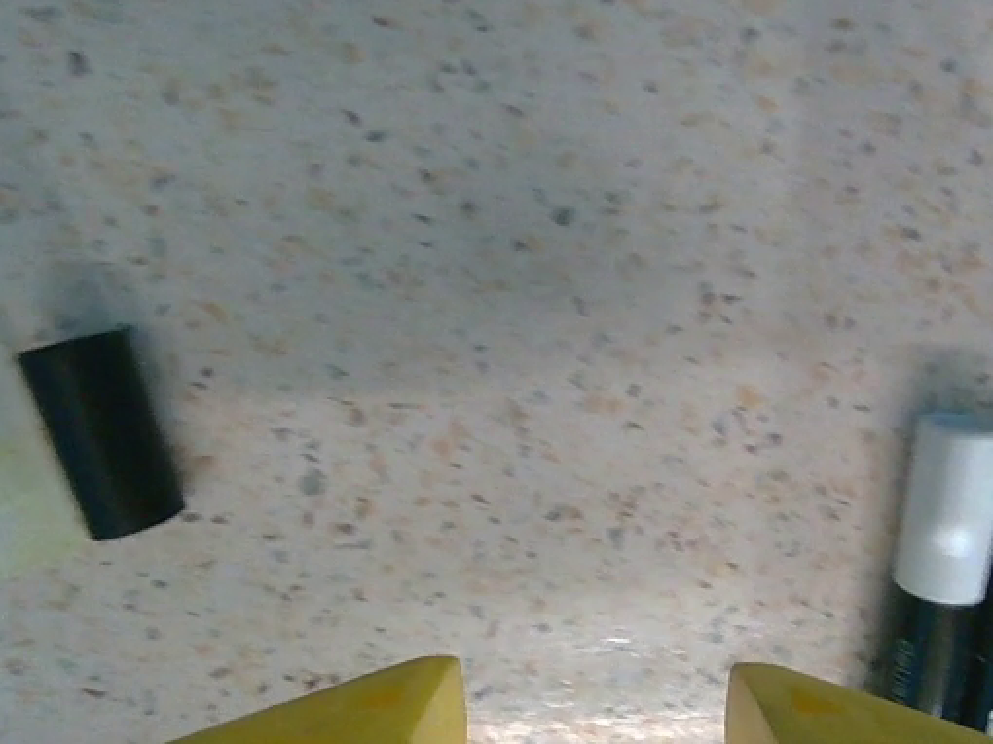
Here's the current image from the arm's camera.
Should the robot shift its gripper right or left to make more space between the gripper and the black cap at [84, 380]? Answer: Right
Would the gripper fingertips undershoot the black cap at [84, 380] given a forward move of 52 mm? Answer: No
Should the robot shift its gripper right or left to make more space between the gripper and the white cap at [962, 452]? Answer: Left
